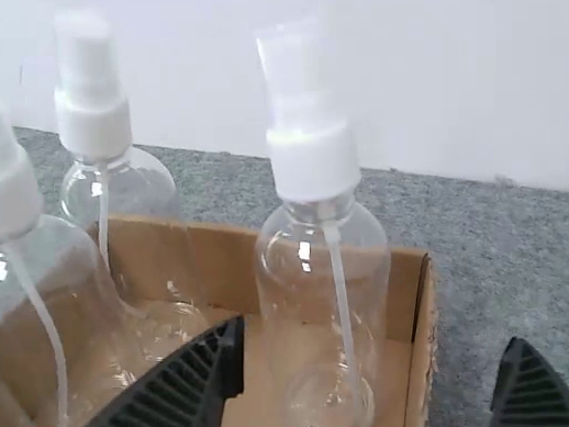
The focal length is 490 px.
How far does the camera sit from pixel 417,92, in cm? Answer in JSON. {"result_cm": 39.3}
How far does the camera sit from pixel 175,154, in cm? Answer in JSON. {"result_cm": 49.4}
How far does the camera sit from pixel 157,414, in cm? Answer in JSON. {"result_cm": 9.1}
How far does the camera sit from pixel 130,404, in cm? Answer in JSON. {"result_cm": 9.2}
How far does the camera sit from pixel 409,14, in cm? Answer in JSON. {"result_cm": 36.4}
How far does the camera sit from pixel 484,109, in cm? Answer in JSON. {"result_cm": 38.3}
